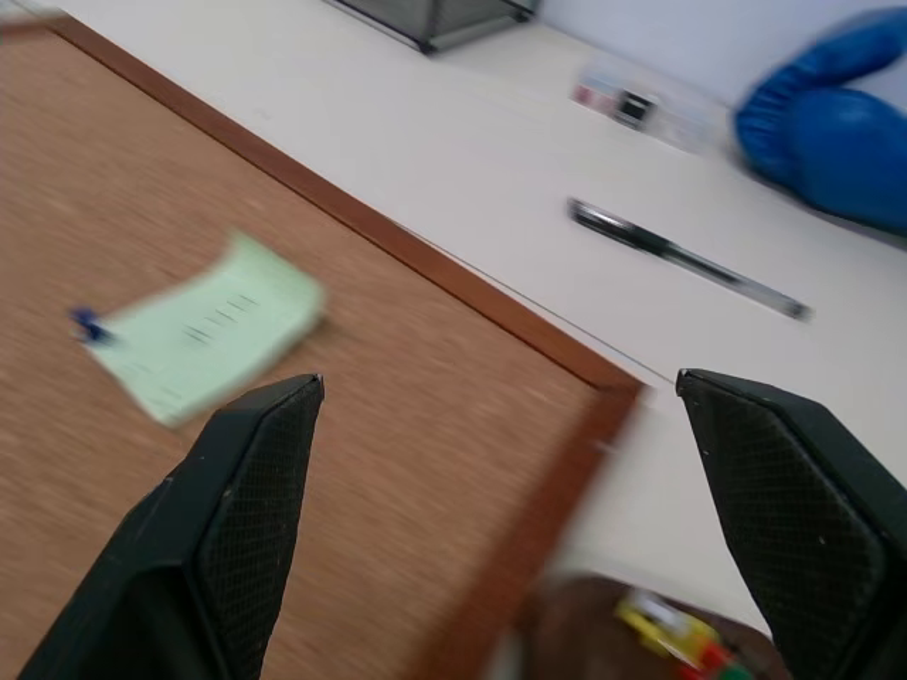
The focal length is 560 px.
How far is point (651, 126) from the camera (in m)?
0.45
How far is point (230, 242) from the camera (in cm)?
23.6
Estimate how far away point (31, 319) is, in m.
0.19
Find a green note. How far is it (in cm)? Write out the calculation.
Position in the image: (206, 344)
Opposite edges: (121, 384), (301, 271)
Span in the image = √((301 - 121)² + (384 - 271)²) = 213 px
Real span ≈ 8.1 cm
Distance from the camera = focal length · real span / span in the image = 560 · 8.1 / 213 = 21.3 cm
